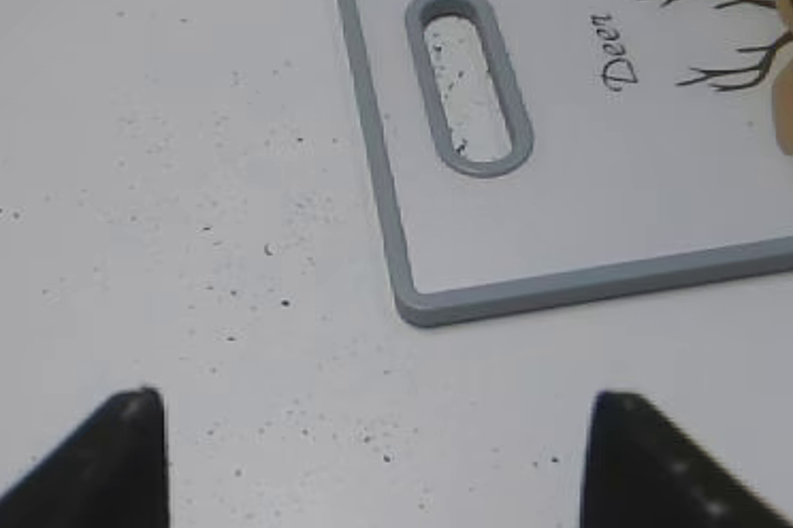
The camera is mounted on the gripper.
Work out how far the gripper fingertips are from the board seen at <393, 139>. around 30.3 cm
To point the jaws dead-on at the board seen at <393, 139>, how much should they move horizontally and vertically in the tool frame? right: 1.1 cm and down: 5.3 cm
